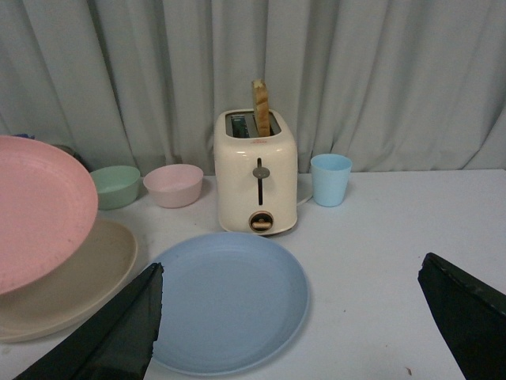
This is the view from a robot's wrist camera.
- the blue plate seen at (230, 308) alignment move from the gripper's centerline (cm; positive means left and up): 3.8, -26.4
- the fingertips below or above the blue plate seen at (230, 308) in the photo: above
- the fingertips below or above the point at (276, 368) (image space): above
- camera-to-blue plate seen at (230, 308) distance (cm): 40.9
